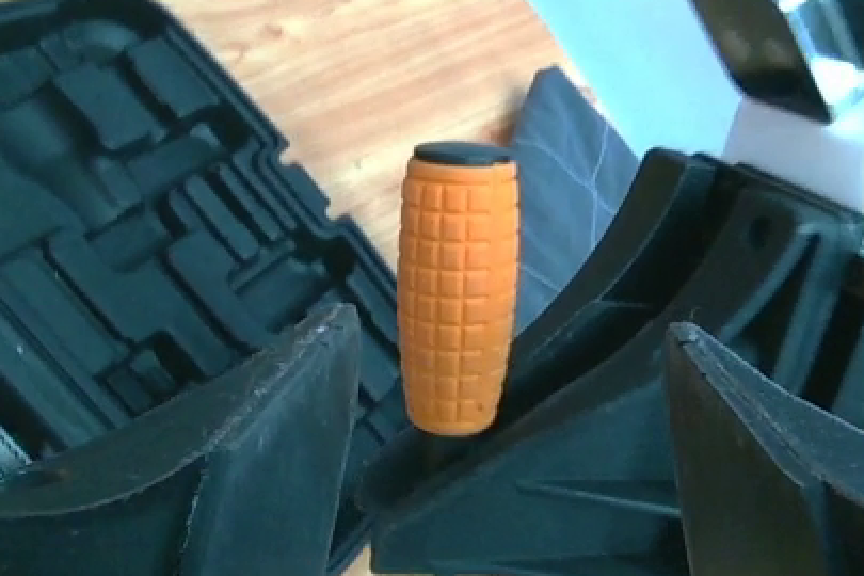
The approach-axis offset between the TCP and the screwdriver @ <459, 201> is 1.3 inches.
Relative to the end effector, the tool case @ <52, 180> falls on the left.
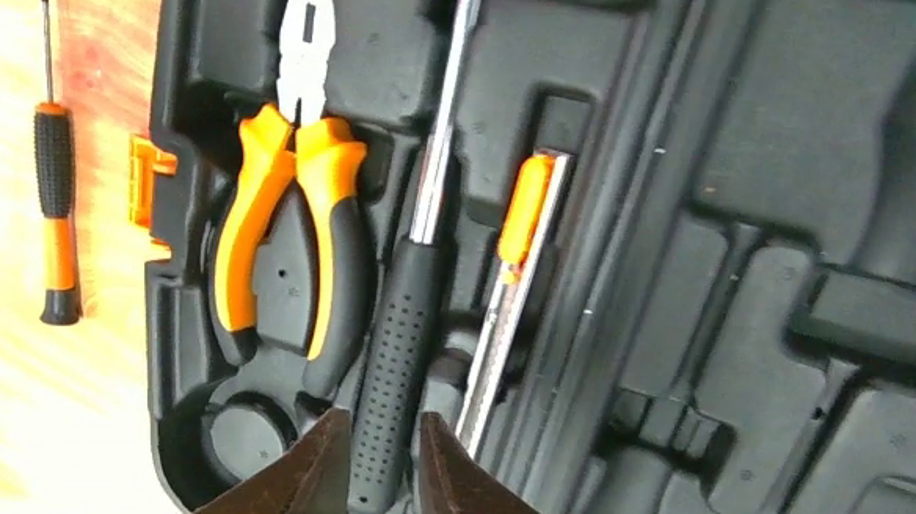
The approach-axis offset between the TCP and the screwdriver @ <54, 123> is 5.7 inches.
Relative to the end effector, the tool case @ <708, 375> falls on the right.
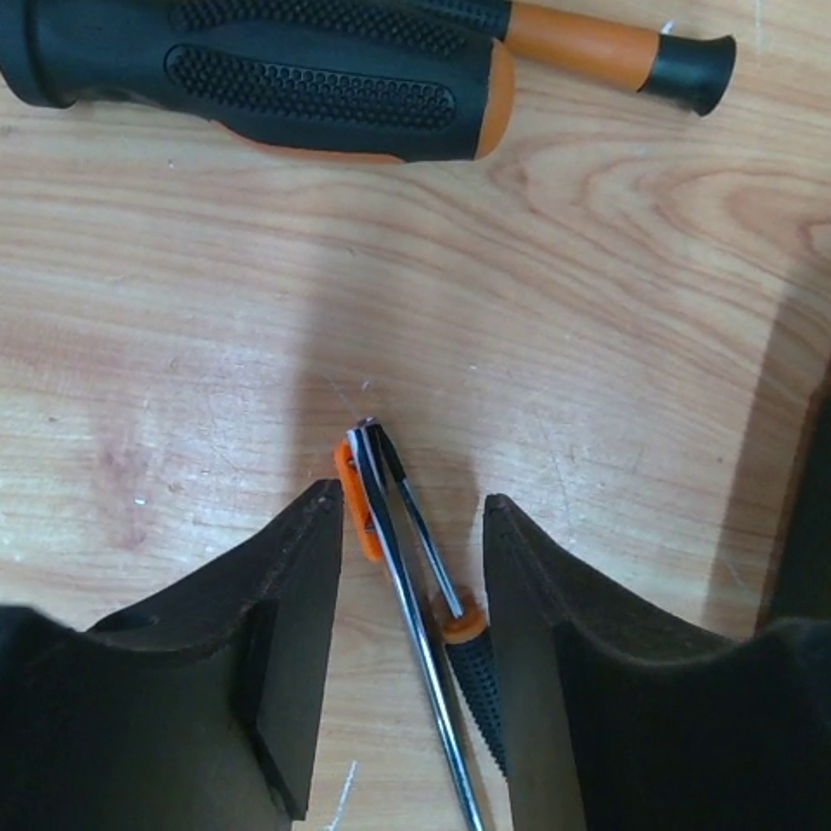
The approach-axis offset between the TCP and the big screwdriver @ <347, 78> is 1.7 inches.
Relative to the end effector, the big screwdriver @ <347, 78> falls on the left.
